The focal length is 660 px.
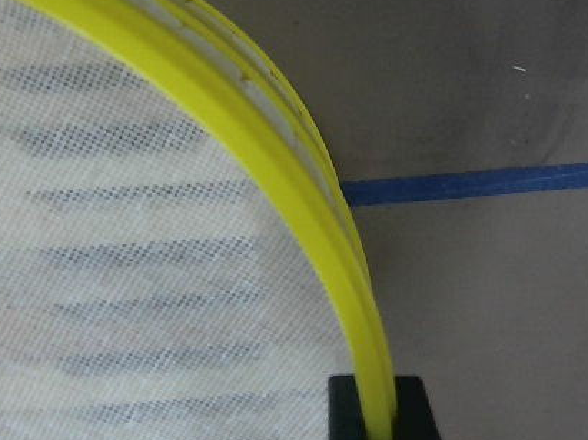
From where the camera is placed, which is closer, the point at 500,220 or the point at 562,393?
the point at 500,220

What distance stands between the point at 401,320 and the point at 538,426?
0.081m

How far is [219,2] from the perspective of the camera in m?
0.220

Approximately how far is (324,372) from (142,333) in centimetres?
4.4

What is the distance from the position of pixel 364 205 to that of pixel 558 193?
7.4 cm

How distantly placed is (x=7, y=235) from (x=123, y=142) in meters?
0.036

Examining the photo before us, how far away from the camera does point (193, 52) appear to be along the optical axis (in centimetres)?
11.4

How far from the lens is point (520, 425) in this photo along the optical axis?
284mm

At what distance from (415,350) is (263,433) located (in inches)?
4.49

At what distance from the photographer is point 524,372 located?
0.900 ft

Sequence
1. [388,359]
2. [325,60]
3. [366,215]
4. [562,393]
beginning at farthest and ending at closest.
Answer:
[562,393]
[366,215]
[325,60]
[388,359]

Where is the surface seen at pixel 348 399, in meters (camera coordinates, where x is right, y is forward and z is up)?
(0.012, 0.146, -0.039)

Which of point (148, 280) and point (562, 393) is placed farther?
point (562, 393)

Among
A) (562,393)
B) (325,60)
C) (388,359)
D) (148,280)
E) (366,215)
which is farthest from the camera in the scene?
(562,393)

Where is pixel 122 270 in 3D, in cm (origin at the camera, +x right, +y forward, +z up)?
(-3.9, 15.6, -1.2)

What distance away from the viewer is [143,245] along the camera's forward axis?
0.154 m

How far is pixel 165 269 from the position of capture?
0.510ft

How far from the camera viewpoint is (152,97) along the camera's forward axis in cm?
13.9

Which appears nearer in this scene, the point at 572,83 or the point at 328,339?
the point at 328,339

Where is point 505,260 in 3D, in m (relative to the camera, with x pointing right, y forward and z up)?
(0.083, 0.256, -0.016)

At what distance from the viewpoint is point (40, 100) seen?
14.1 cm

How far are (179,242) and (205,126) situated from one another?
47 millimetres

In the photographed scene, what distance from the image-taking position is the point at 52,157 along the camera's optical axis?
147 mm
